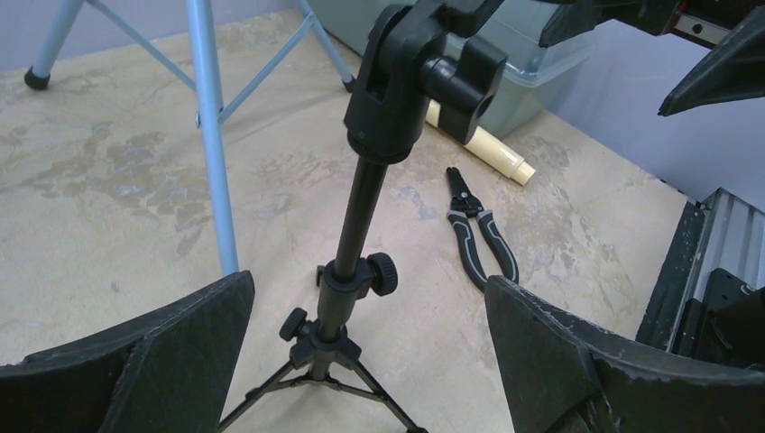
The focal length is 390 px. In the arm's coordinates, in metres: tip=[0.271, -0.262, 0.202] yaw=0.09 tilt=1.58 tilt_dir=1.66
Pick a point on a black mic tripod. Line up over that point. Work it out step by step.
Black mic tripod: pixel (364, 203)
Going straight down, the gripper lands at: (326, 421)
Gap right in the image ~ -0.006 m (measured parallel to the ground, though from here the point appears right of the landing spot)
Gap up in the image ~ 0.017 m
Image right, in the arm's axes = (cos(yaw), sin(yaw)) = (cos(0.09), sin(0.09)) = (0.996, 0.090)
Image up, in the arm's axes = (-sin(yaw), cos(yaw)) = (-0.090, 0.996)
Move = gap right * image right + gap up * image up = -0.006 * (0.996, 0.090) + 0.017 * (-0.090, 0.996) = (-0.008, 0.016) m
Goal = tip + move = (0.271, -0.262) + (-0.008, 0.016) = (0.263, -0.246) m
Length of the move = sqrt((-0.008)**2 + 0.016**2) = 0.018 m
Lined up before moving (within 0.02 m)? 0.018 < 0.02, so yes
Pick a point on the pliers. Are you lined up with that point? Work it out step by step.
Pliers: pixel (495, 240)
Going straight down, the gripper lands at: (326, 421)
Gap right in the image ~ 0.164 m
Gap up in the image ~ 0.185 m
Image right, in the arm's axes = (cos(yaw), sin(yaw)) = (cos(0.09), sin(0.09)) = (0.996, 0.090)
Image up, in the arm's axes = (-sin(yaw), cos(yaw)) = (-0.090, 0.996)
Move = gap right * image right + gap up * image up = 0.164 * (0.996, 0.090) + 0.185 * (-0.090, 0.996) = (0.147, 0.199) m
Goal = tip + move = (0.271, -0.262) + (0.147, 0.199) = (0.418, -0.063) m
Length of the move = sqrt(0.147**2 + 0.199**2) = 0.247 m
Lined up (within 0.02 m)? 0.247 >= 0.02, so no
